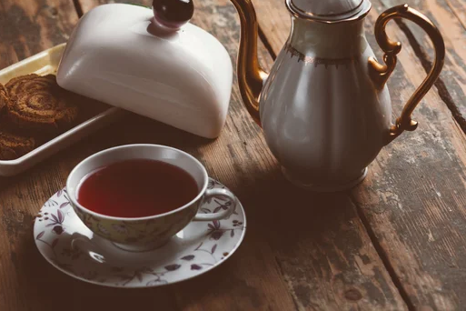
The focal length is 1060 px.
1. Length of the saucer (longest side)?
15.3 cm end to end.
2. Length of the straight line joining the saucer located at 137,265 and the ceramic butter dish located at 152,63?
Roughly 22.3 cm.
3. Quick question, how long is the teacup?
Best guess, 12.4 cm.
